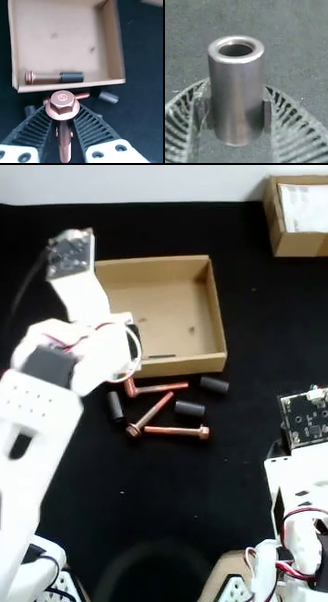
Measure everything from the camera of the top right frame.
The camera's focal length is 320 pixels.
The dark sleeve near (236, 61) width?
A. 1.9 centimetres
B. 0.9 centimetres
A
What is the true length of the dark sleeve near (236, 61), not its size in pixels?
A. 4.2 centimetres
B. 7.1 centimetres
A
